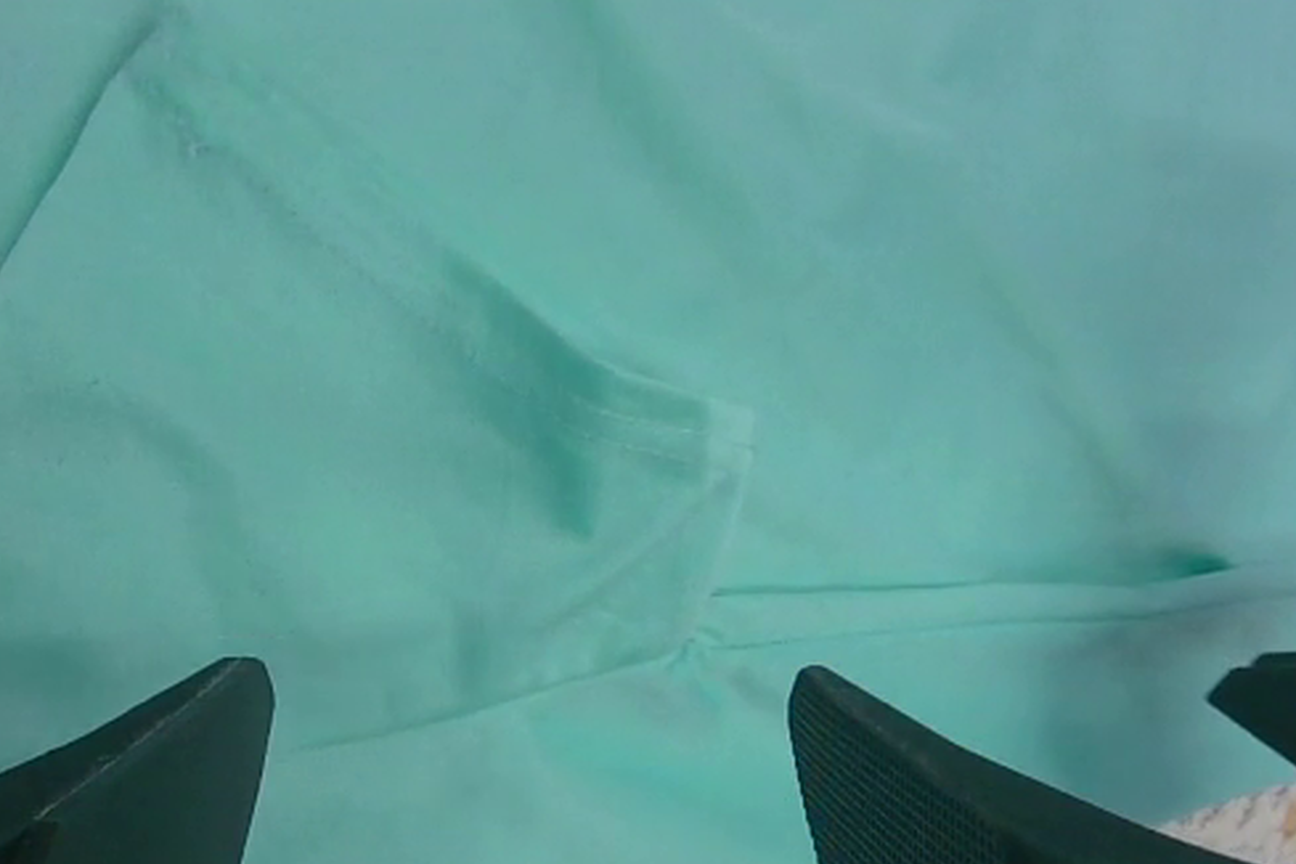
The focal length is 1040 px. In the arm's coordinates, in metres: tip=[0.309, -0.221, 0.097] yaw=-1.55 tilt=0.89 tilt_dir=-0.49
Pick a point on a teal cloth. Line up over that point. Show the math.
Teal cloth: at (536, 335)
Going straight down, the gripper lands at: (324, 605)
Offset right in the image: about 0.049 m
Offset up in the image: about 0.057 m
Image right, in the arm's axes = (cos(yaw), sin(yaw)) = (cos(-1.55), sin(-1.55)) = (0.021, -1.000)
Image up, in the arm's axes = (-sin(yaw), cos(yaw)) = (1.000, 0.021)
Move = offset right * image right + offset up * image up = 0.049 * (0.021, -1.000) + 0.057 * (1.000, 0.021) = (0.058, -0.048) m
Goal = tip + move = (0.309, -0.221) + (0.058, -0.048) = (0.367, -0.269) m
Length of the move = sqrt(0.058^2 + (-0.048)^2) = 0.075 m
Lined up already (within 0.02 m)? 0.075 >= 0.02, so no
